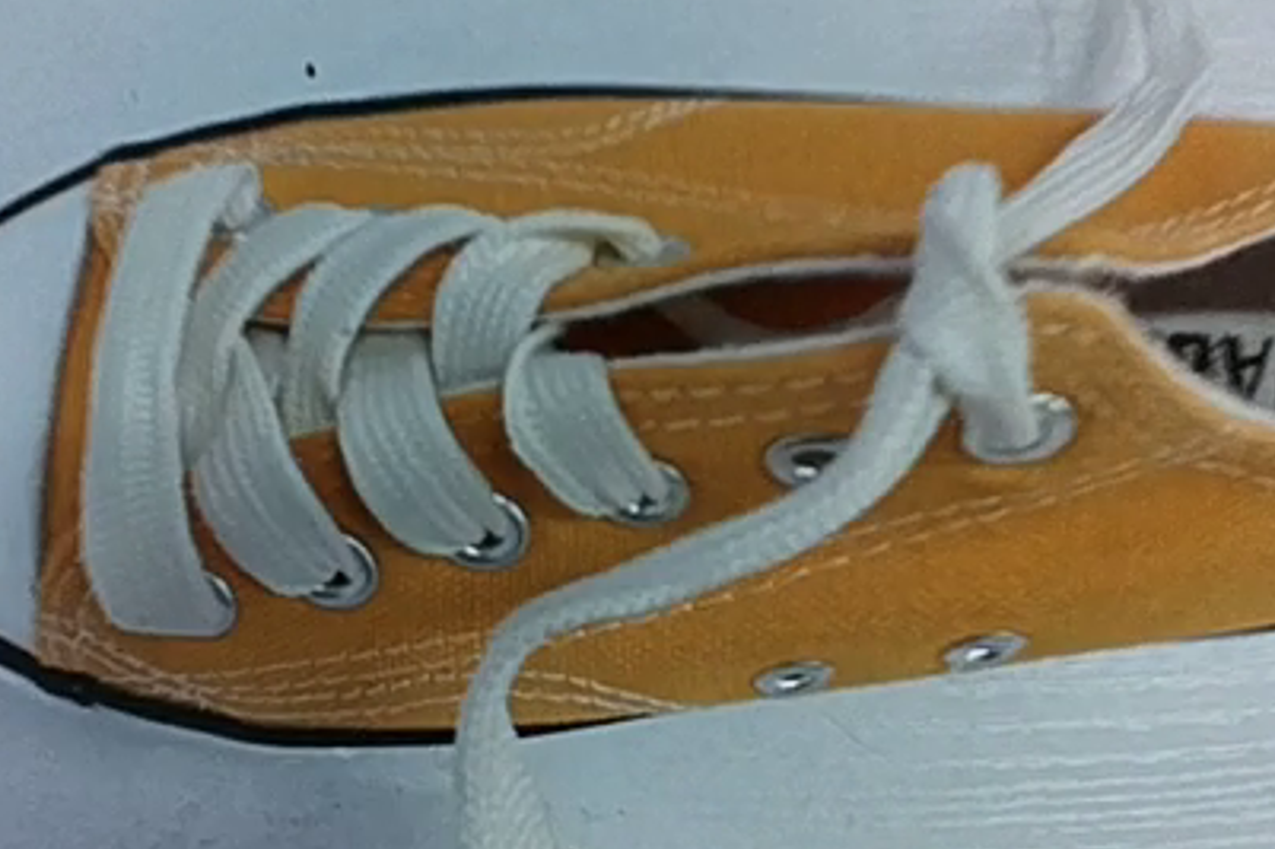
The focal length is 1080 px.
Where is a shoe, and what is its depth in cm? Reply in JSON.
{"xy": [446, 354], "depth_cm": 10.2}
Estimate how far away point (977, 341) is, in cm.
7.1
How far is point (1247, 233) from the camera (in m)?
0.088
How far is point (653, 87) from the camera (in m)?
0.163
